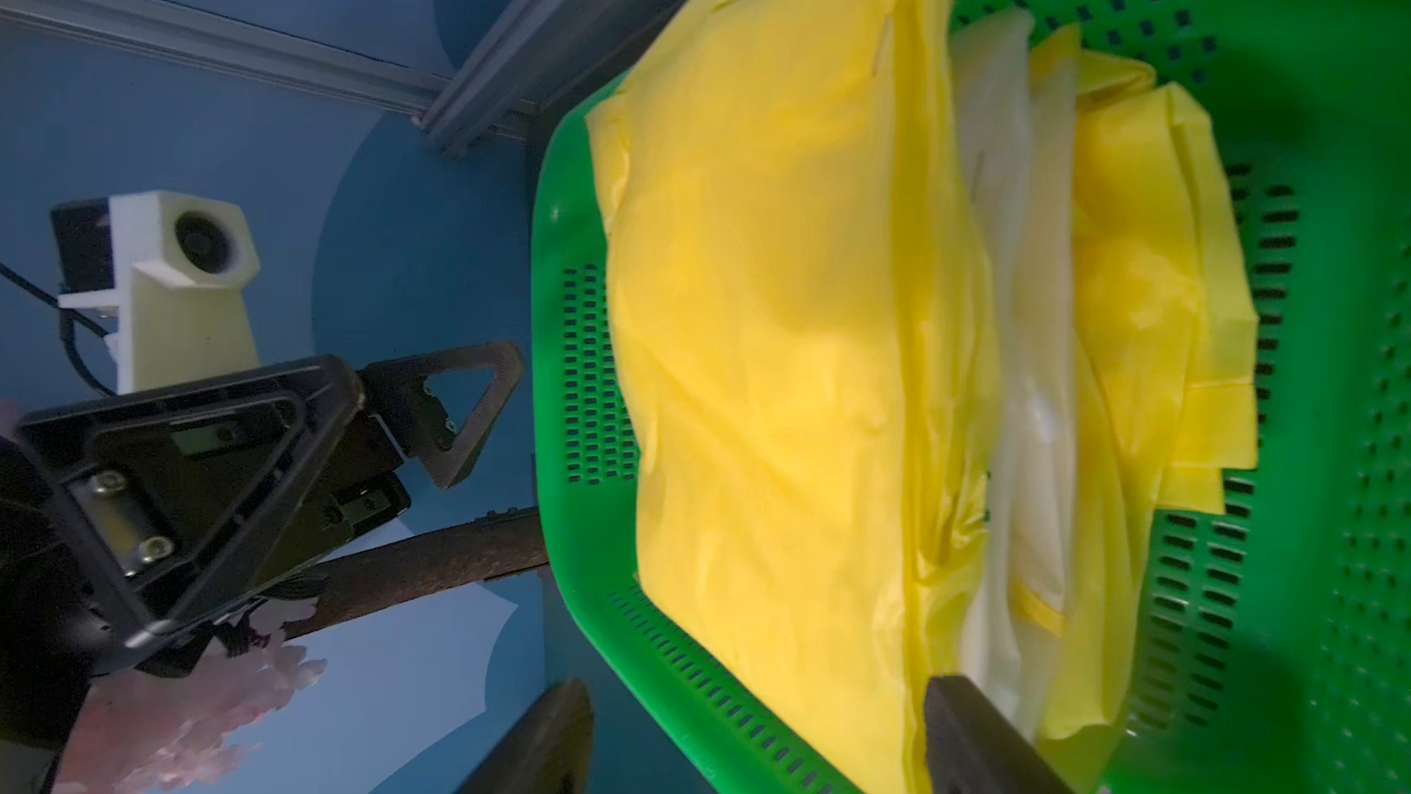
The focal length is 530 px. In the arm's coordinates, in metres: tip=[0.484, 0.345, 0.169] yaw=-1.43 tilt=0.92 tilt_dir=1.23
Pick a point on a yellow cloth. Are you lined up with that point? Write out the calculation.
Yellow cloth: pixel (803, 291)
Going straight down, the gripper lands at: (912, 636)
Gap right in the picture ~ -0.031 m
Gap up in the picture ~ 0.081 m
Picture right, in the arm's axes = (cos(yaw), sin(yaw)) = (cos(-1.43), sin(-1.43)) = (0.140, -0.990)
Picture up, in the arm's axes = (-sin(yaw), cos(yaw)) = (0.990, 0.140)
Move = gap right * picture right + gap up * picture up = -0.031 * (0.140, -0.990) + 0.081 * (0.990, 0.140) = (0.076, 0.042) m
Goal = tip + move = (0.484, 0.345) + (0.076, 0.042) = (0.560, 0.387) m
Length of the move = sqrt(0.076**2 + 0.042**2) = 0.087 m
Lined up (within 0.02 m)? 0.087 >= 0.02, so no
